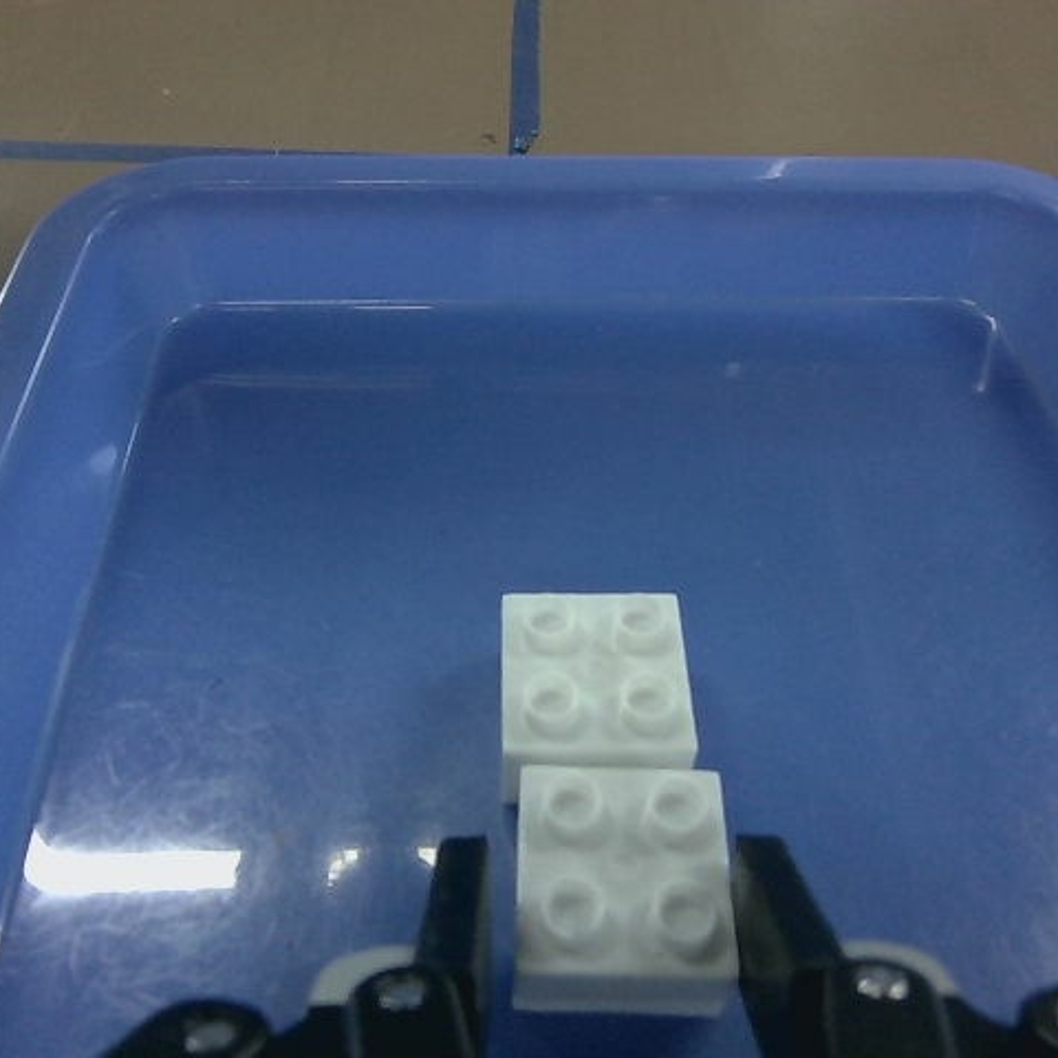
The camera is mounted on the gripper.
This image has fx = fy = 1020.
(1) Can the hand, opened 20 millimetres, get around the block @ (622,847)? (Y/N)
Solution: N
